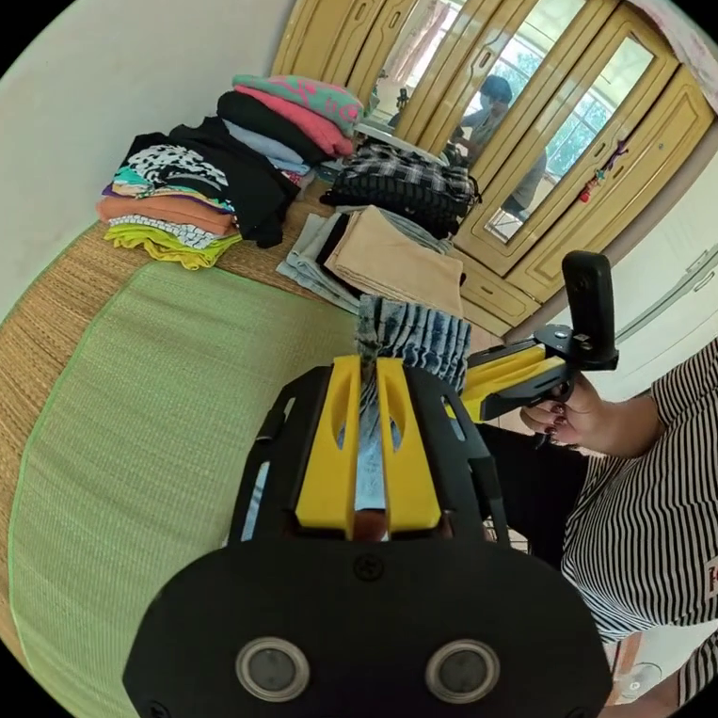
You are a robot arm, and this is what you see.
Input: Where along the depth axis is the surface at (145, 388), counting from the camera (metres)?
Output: 0.35m
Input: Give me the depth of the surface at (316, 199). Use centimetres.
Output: 77cm
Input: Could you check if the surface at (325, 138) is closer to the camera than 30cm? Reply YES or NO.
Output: NO
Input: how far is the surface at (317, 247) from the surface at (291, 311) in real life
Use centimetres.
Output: 16cm
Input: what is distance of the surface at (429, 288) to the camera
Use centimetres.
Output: 56cm
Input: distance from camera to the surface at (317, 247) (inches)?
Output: 22in
